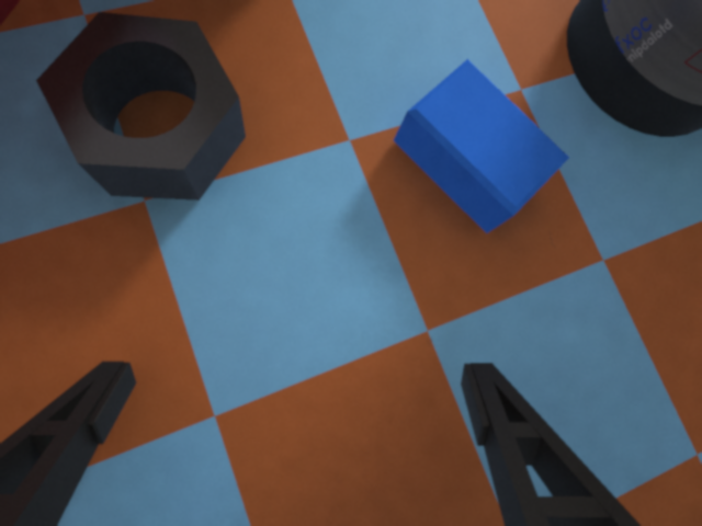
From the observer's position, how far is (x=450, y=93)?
0.10 metres

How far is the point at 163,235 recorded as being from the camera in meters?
0.10

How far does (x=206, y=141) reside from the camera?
90 mm

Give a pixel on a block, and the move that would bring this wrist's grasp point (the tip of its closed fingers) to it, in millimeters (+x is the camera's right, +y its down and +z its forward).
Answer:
[478,147], offset (37, -45, 9)

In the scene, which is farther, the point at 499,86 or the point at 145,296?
the point at 499,86

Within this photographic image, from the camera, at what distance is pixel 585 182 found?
0.12 meters

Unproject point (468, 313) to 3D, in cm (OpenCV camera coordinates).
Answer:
(2.7, 1.2, 10.7)

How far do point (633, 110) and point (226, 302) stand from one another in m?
0.11

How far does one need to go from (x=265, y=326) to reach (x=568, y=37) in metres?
0.11

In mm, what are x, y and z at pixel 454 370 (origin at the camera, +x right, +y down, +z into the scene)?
(23, 24, 103)

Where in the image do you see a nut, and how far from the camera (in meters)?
(132, 71), 0.099 meters

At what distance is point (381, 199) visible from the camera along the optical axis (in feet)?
0.36

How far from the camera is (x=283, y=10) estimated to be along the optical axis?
117mm

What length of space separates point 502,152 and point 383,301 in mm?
41

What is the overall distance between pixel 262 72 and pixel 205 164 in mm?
32

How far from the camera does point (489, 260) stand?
110 mm

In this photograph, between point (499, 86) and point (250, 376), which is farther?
point (499, 86)

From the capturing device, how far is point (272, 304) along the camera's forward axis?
3.97 inches
